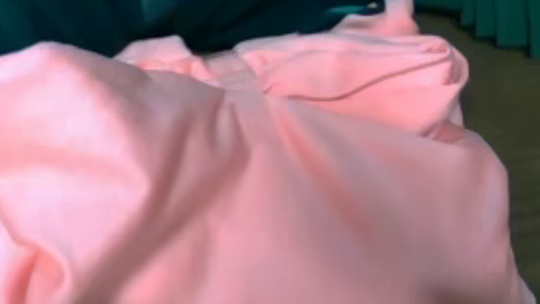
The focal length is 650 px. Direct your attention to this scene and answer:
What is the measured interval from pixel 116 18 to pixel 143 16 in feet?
0.034

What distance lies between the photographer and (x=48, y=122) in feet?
0.449

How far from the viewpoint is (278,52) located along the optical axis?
7.47 inches

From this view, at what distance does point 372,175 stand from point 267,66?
0.174ft

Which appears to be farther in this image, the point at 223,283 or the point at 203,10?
the point at 203,10

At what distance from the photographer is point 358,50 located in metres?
0.186

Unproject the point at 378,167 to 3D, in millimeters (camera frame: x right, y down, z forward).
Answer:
(25, 4, 156)

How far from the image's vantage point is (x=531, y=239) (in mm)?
216

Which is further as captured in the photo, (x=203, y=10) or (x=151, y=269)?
(x=203, y=10)

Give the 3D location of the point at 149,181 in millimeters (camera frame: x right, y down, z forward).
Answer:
(-26, 6, 135)

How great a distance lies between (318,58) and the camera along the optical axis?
18.5 centimetres

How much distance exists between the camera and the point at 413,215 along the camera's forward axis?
15.6 centimetres

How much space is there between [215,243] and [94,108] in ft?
0.129

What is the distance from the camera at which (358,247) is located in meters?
0.151

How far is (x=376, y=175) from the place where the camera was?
0.155 m

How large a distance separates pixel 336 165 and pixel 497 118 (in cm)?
12.1

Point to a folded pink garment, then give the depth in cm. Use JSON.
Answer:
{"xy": [225, 217], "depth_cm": 14.3}

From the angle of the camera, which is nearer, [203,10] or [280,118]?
[280,118]
